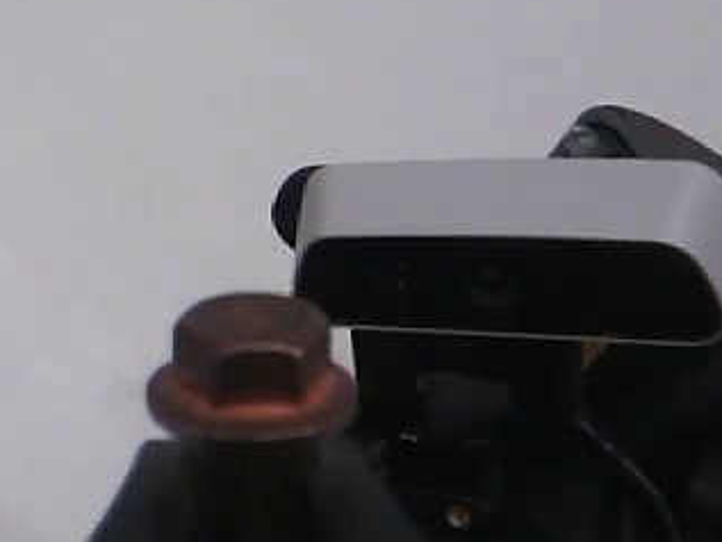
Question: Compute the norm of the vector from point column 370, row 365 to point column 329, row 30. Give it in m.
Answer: 0.456 m

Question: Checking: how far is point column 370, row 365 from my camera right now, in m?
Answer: 0.229 m

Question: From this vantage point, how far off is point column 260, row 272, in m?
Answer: 0.727 m

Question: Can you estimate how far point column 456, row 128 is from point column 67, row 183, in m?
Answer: 0.261 m

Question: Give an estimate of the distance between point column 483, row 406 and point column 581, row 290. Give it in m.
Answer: 0.037 m

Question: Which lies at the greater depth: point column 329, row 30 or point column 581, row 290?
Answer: Point column 329, row 30

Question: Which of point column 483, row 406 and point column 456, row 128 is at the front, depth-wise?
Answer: Point column 483, row 406

